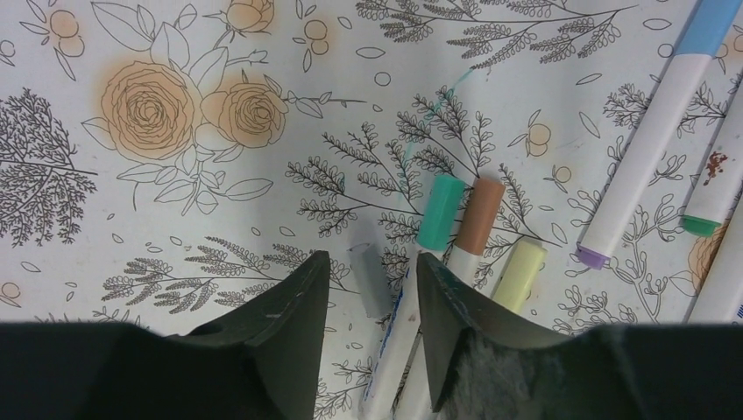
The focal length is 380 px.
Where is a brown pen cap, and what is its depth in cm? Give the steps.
Pixel: (481, 212)
Endpoints: (467, 251), (492, 179)
Size in pixels = sqrt((492 - 467)^2 + (251 - 179)^2) = 76 px
Actual size ≈ 3.1 cm
Depth = focal length * actual size / size in pixels = 380 * 3.1 / 76 = 15.5 cm
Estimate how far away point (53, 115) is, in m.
0.151
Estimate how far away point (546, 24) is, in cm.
15.1
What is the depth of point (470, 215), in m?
0.156
